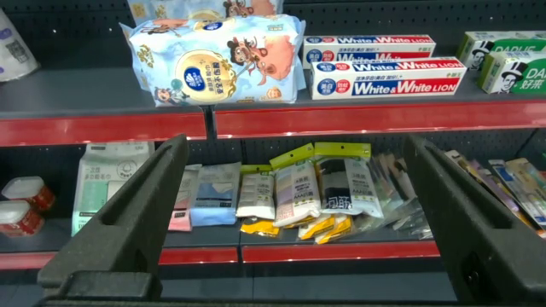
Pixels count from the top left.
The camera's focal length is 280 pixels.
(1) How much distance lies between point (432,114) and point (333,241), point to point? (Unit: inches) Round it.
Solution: From point (432,114) to point (333,241) it is 16 in.
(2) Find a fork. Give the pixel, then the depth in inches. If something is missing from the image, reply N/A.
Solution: N/A
